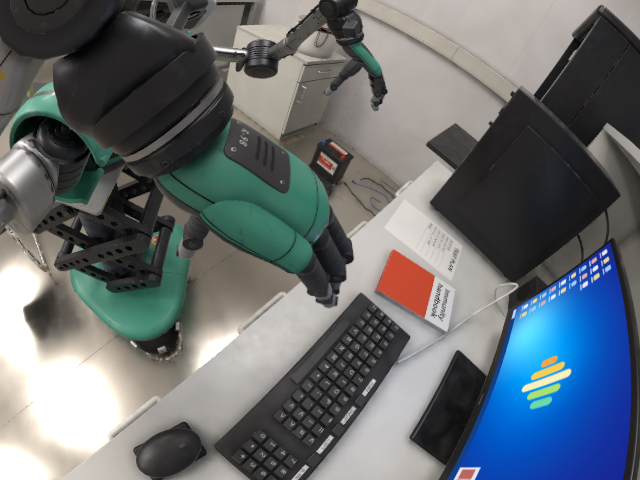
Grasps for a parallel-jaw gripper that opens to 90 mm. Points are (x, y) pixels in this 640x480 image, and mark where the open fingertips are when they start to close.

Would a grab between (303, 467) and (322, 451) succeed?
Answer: Yes

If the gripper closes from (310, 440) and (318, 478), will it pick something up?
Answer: No

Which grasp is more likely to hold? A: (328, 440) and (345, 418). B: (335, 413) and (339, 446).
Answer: A

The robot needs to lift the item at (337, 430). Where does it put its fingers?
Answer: [[333, 442], [341, 417]]

